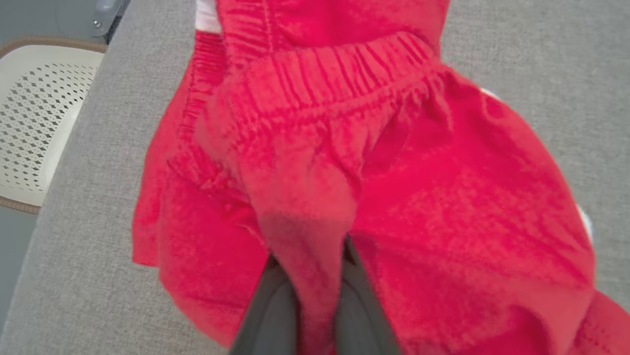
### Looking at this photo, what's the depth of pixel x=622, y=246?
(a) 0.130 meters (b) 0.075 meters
(a) 0.130 meters

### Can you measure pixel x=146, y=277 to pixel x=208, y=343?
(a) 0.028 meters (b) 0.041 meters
(b) 0.041 meters

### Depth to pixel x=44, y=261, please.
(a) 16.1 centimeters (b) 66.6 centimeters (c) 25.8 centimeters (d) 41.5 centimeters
(a) 16.1 centimeters

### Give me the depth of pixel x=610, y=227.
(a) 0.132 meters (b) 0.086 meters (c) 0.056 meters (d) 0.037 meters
(a) 0.132 meters

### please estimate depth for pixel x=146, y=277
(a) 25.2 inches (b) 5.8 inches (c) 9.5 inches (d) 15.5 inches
(b) 5.8 inches

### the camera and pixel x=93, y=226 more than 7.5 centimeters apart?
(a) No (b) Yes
(b) Yes

